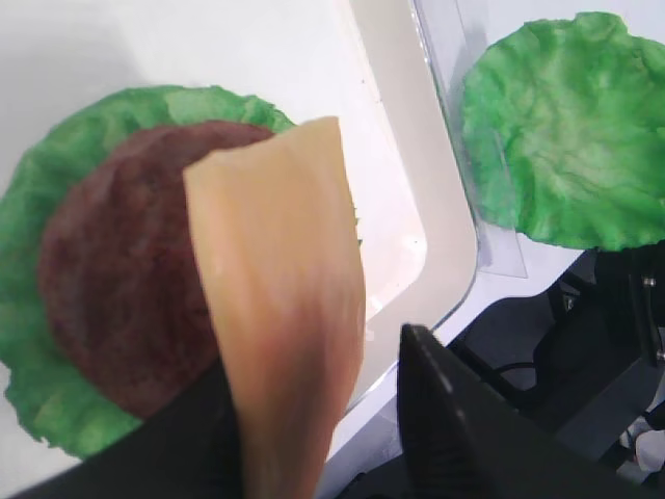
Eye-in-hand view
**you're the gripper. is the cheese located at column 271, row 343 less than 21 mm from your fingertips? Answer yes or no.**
No

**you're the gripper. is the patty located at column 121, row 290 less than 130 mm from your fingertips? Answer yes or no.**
Yes

